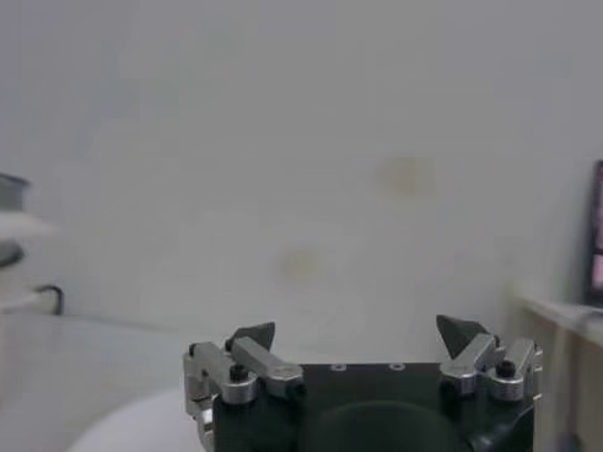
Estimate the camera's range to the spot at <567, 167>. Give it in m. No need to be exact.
0.66
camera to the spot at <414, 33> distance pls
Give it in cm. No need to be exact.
65
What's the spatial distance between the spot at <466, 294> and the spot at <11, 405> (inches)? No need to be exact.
25
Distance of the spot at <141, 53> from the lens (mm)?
652
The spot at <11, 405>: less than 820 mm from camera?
yep
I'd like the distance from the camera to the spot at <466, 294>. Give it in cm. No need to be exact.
68
